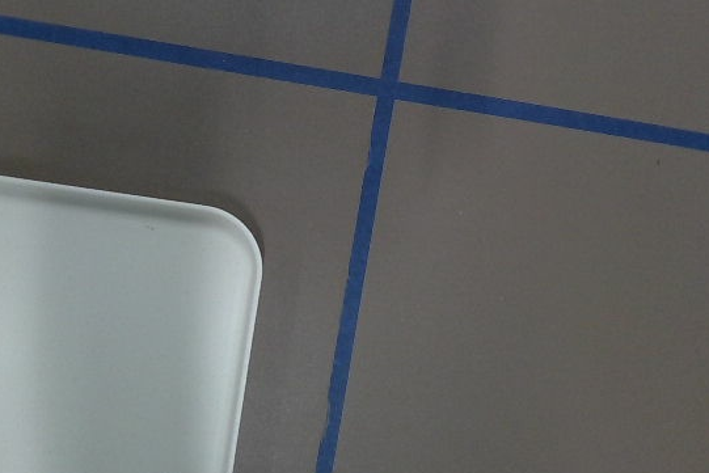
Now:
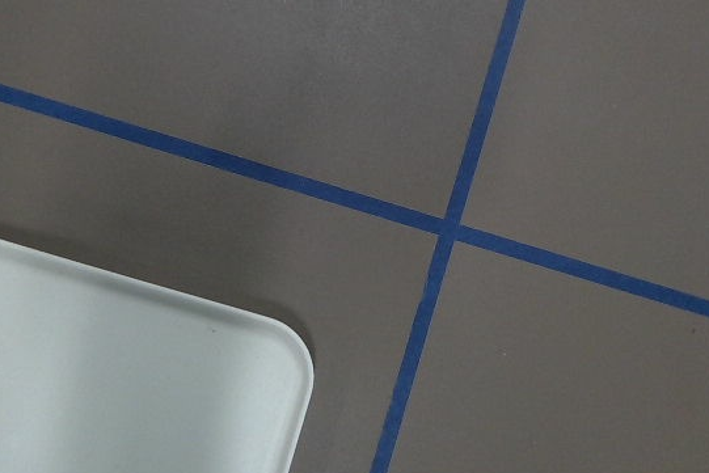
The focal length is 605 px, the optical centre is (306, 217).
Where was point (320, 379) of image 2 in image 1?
[272, 263]
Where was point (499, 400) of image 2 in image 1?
[460, 260]
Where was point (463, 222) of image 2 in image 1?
[401, 79]
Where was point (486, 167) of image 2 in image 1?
[419, 15]
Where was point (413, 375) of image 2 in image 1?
[368, 246]
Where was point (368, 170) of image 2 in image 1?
[293, 37]
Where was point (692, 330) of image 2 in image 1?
[656, 162]
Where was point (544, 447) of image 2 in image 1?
[511, 301]
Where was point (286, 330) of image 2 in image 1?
[226, 217]
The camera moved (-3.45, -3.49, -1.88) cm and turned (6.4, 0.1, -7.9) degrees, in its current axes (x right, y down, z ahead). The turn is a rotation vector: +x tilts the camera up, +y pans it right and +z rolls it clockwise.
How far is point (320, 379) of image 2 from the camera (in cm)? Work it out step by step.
Same point in image 1: (272, 263)
Lens distortion: small
With the camera's turn undone = (272, 263) rotated by (-6.4, -0.1, 7.9) degrees = (260, 326)
Shift in x = 260 − 320 = -60 px
Pixels from centre = 260 − 306 = -46 px
Depth = (focal length × move right − pixels from centre × move ahead) / shift = (605 × (-3.45) − (-46) × (-1.88)) / (-60) = (-2087.25 − 86.48) / (-60) = -2173.73 / (-60) = 36.2 cm
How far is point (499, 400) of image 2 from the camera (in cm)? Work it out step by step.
Same point in image 1: (460, 260)
Lens distortion: small
With the camera's turn undone = (460, 260) rotated by (-6.4, -0.1, 7.9) degrees = (449, 350)
Shift in x = 449 − 499 = -50 px
Pixels from centre = 449 − 306 = 143 px
Depth = (focal length × move right − pixels from centre × move ahead) / shift = (605 × (-3.45) − 143 × (-1.88)) / (-50) = (-2087.25 − (-268.84)) / (-50) = -1818.41 / (-50) = 36.4 cm
